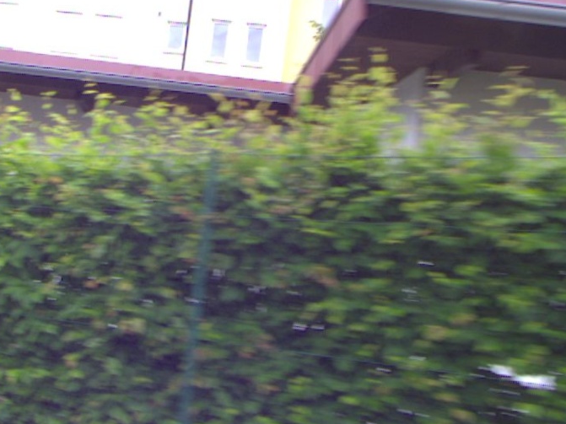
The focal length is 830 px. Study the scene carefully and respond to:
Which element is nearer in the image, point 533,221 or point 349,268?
point 533,221

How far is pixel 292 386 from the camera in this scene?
4295 millimetres

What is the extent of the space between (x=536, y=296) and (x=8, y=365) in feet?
9.65

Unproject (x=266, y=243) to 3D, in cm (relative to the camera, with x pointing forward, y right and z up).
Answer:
(435, -9, -16)

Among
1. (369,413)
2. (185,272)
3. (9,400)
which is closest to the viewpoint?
(369,413)

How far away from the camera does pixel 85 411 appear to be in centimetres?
463

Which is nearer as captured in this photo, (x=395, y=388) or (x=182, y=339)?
(x=395, y=388)

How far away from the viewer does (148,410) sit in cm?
447

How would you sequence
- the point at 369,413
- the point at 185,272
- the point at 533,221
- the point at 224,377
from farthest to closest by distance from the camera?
the point at 185,272 → the point at 224,377 → the point at 369,413 → the point at 533,221

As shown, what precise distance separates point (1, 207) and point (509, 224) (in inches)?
115

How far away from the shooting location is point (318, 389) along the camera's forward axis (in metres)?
4.17

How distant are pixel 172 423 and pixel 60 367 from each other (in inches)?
39.6

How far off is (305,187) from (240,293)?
635 mm

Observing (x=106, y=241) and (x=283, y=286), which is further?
(x=106, y=241)

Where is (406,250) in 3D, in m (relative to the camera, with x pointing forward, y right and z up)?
(4.05, 0.56, -0.18)

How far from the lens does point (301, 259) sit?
14.2 ft

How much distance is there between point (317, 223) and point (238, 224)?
43 cm

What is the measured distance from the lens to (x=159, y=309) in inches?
178

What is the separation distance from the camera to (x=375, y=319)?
161 inches

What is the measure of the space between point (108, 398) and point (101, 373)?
155 millimetres

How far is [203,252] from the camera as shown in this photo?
4.39 metres

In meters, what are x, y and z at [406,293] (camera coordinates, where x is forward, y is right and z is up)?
(4.04, 0.57, -0.38)

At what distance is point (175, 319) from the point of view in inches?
176
